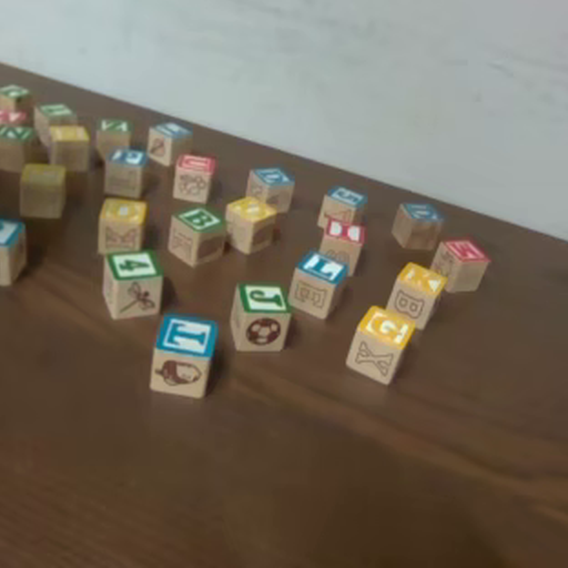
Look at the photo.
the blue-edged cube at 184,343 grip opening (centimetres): 2.9
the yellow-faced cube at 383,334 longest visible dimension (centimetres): 4.2
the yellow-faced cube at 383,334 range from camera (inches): 14.1
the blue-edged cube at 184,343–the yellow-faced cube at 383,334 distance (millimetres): 121
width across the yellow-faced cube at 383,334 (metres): 0.029
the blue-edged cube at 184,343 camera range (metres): 0.315
